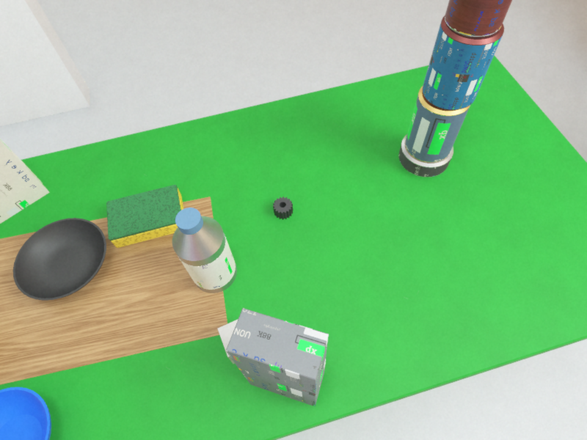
the bottle at <204, 251> distance from viewpoint: 50.4 centimeters
the sponge at <143, 215> distance from viewpoint: 63.9 centimeters
the surface at <580, 408> distance from viewpoint: 116.5 centimeters
the can at <458, 67> distance from viewpoint: 51.0 centimeters
the surface at <26, 149> distance from viewpoint: 177.7 centimeters
the surface at <10, 200> distance from viewpoint: 66.7 centimeters
distance from camera to the surface at <196, 269>: 52.9 centimeters
